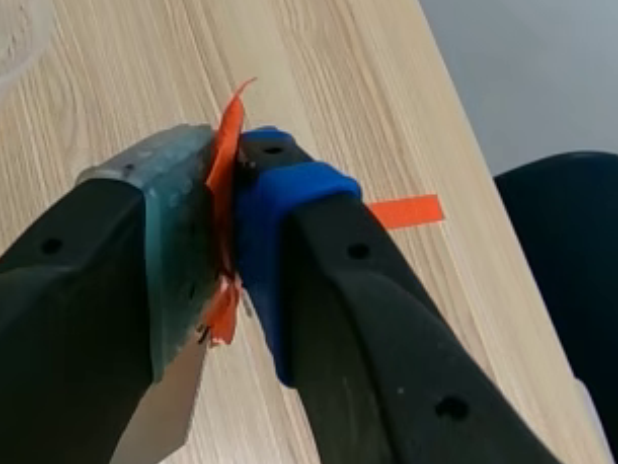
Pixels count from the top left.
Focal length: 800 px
If you stretched a string from the point at (x=248, y=51) straight to the point at (x=155, y=31), how long would it be (cm)?
6.7 cm
What's the depth of the point at (x=248, y=51) in this frame (cm)?
53.5 cm
So how far away from us is the point at (x=448, y=240) in this picture (cm)?
56.8 cm
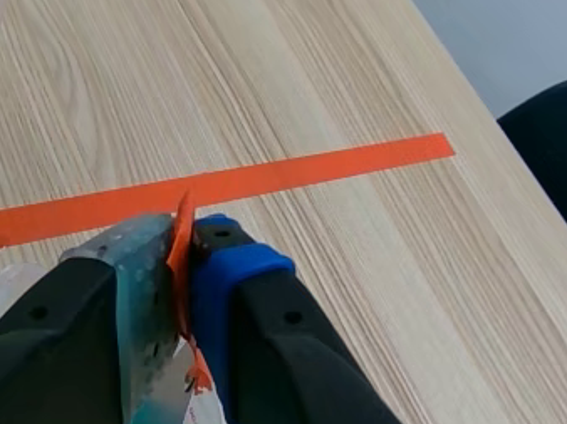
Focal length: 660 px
If you stretched a string from the point at (x=502, y=408) straight to the point at (x=373, y=349), how long would it be (cm)?
8.5 cm
What's the depth of the point at (x=242, y=314) in this frame (cm)?
10.1 cm
So how far away from us is the point at (x=114, y=101) in this picture (cm)?
37.2 cm
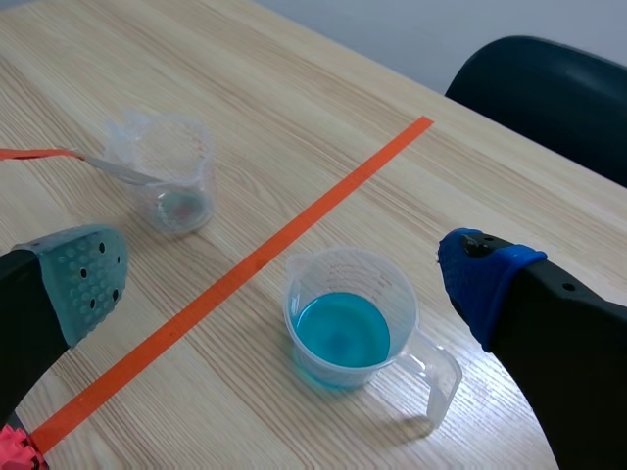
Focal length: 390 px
If you stretched a string from the point at (x=201, y=90) straight to the point at (x=409, y=33), how long would it be (cm)?
70.8 cm
What's the depth of the point at (x=217, y=203) in this frame (cm)?
42.0 cm
So how far away from us is the point at (x=381, y=56) in this picture (cm)?
104.9 cm
